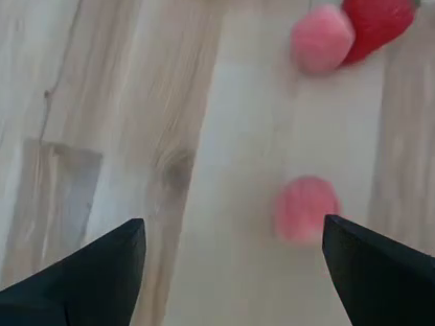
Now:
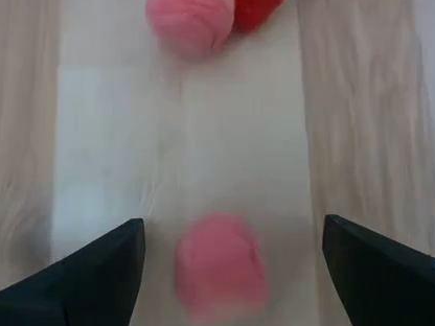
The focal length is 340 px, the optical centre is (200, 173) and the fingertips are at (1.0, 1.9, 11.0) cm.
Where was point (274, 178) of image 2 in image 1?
[348, 164]
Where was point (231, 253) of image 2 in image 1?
[320, 201]
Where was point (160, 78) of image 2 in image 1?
[285, 81]
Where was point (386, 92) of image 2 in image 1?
out of view
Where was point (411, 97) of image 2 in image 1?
out of view
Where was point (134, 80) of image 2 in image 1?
[267, 79]
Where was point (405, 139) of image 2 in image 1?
out of view
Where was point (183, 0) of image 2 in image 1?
[323, 33]
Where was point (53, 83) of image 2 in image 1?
[211, 70]
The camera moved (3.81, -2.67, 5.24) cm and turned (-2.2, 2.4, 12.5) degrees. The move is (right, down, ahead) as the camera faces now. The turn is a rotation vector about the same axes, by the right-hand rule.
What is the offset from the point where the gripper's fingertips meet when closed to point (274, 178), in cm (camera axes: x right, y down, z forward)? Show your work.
In image 1: (348, 164)
Lens distortion: small
Without the rotation = (348, 164) rotated by (2.2, -2.4, -12.5) degrees = (325, 121)
Shift in y = 121 − 178 = -57 px
Pixels from centre = 121 − 173 = -52 px
Depth = (focal length × move down − pixels from centre × move ahead) ÷ shift = (340 × (-2.67) − (-52) × 5.24) ÷ (-57) = (-907.8 − (-272.48)) ÷ (-57) = -635.32 ÷ (-57) = 11.1 cm
Right of the camera = (x − centre x) × depth ÷ focal length = (274 − 200) × 11.1 ÷ 340 = 2.4 cm
Down from the camera = (y − centre y) × depth ÷ focal length = (178 − 173) × 11.1 ÷ 340 = 0.2 cm
From the fingertips = (right, down, depth) − fingertips = (2.4, 0.2, 11.1) − (1.0, 1.9, 11.0) = (1.4, -1.7, 0.1) cm
Would the fingertips close on that exact spot? maybe
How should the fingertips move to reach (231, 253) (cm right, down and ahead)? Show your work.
In image 1: (320, 201)
Lens distortion: small
Without the rotation = (320, 201) rotated by (2.2, -2.4, -12.5) degrees = (306, 163)
Shift in y = 163 − 253 = -90 px
Pixels from centre = 163 − 173 = -10 px
Depth = (focal length × move down − pixels from centre × move ahead) ÷ shift = (340 × (-2.67) − (-10) × 5.24) ÷ (-90) = (-907.8 − (-52.4)) ÷ (-90) = -855.4 ÷ (-90) = 9.5 cm
Right of the camera = (x − centre x) × depth ÷ focal length = (231 − 200) × 9.5 ÷ 340 = 0.9 cm
Down from the camera = (y − centre y) × depth ÷ focal length = (253 − 173) × 9.5 ÷ 340 = 2.2 cm
From the fingertips = (right, down, depth) − fingertips = (0.9, 2.2, 9.5) − (1.0, 1.9, 11.0) = (-0.1, 0.3, -1.5) cm
Would the fingertips close on that exact spot? yes
